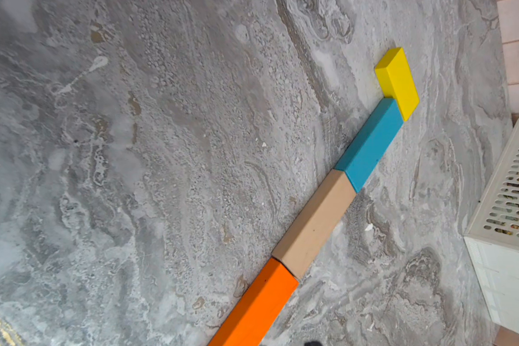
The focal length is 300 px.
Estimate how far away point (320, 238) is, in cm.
25.3
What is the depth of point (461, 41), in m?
0.38
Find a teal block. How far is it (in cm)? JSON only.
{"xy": [360, 159], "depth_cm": 27.0}
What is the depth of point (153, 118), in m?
0.17
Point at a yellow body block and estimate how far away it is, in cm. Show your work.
Position in the image: (393, 68)
Endpoints: (386, 53), (409, 116)
Span in the image = √((409 − 386)² + (116 − 53)²) = 67 px
Real span ≈ 6.3 cm
Depth = focal length × real span ÷ span in the image = 300 × 6.3 ÷ 67 = 28.2 cm
